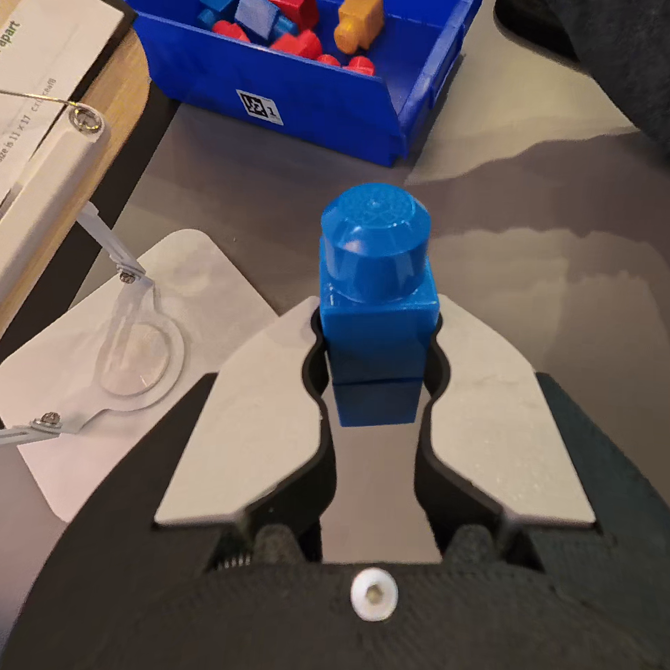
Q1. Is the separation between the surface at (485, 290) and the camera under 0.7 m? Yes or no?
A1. Yes

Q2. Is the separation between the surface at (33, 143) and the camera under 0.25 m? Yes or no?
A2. Yes

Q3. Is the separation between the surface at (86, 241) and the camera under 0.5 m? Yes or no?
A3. Yes

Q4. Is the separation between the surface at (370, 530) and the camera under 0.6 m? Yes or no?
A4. Yes

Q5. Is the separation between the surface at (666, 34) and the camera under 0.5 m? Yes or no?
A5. Yes

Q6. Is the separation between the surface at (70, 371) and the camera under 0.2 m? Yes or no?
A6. No

